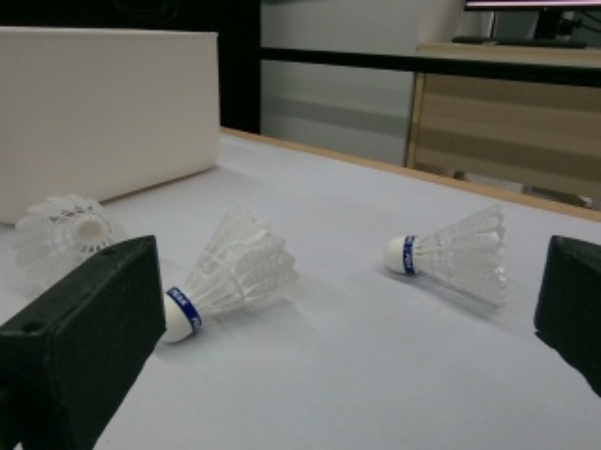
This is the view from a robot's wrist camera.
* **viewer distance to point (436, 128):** 57 inches
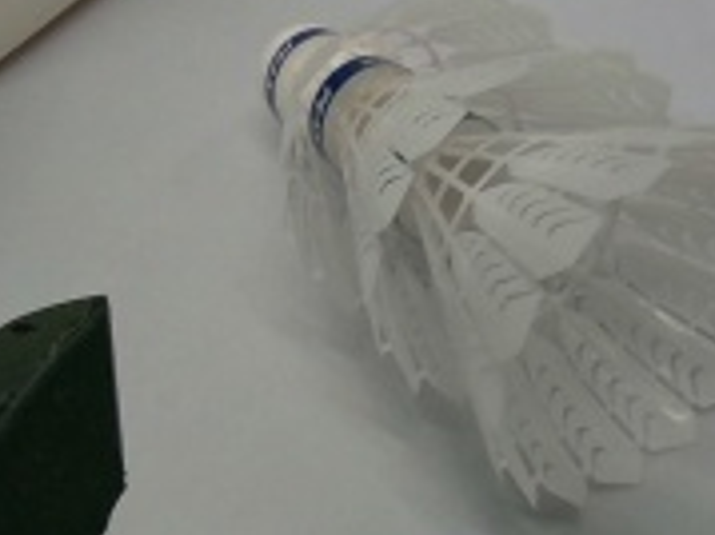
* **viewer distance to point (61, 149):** 9 inches
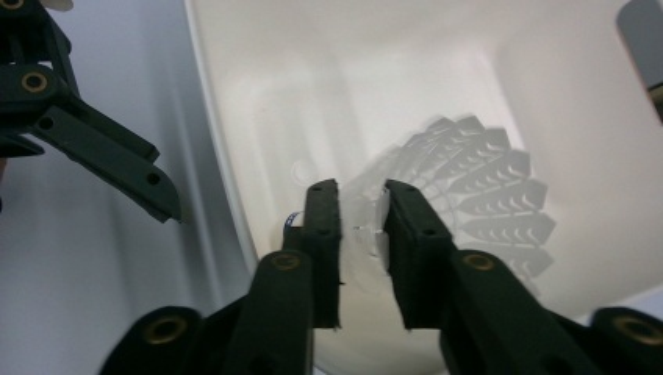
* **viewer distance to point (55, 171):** 8 inches
